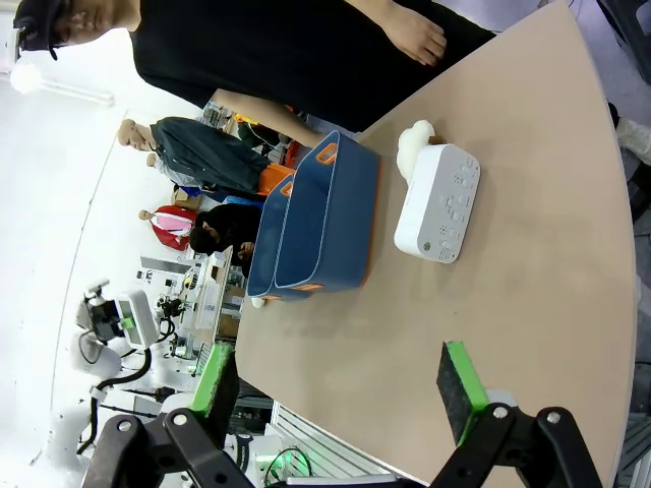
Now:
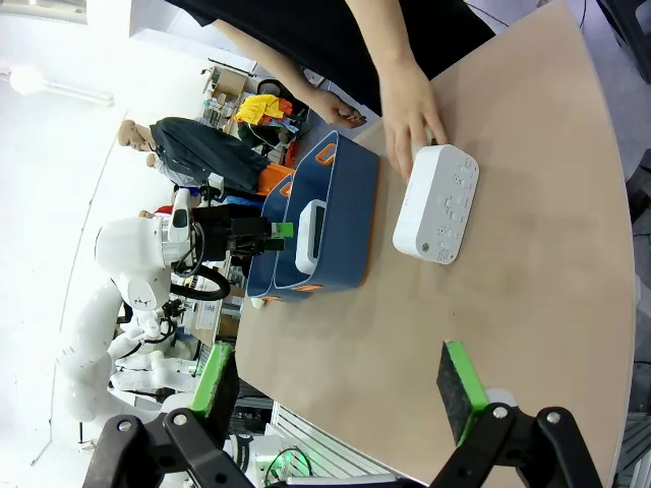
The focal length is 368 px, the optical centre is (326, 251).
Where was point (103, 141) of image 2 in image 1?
[103, 141]
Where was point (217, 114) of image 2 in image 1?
[217, 114]
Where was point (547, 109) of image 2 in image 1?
[549, 109]
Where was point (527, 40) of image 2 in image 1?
[528, 40]
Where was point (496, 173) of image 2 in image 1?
[498, 173]
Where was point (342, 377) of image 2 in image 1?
[342, 377]
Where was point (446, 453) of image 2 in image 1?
[446, 453]
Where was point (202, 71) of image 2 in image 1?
hidden
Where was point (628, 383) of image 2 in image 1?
[629, 383]
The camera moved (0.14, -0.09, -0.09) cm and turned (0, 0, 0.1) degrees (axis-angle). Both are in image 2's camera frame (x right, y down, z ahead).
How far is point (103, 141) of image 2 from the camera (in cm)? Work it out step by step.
In image 1: (103, 141)
Lens distortion: too large to triangulate
Depth by eye: about 381.4 cm
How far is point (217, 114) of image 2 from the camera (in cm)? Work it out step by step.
In image 1: (217, 114)
Lens distortion: too large to triangulate
Depth by eye: about 396.4 cm
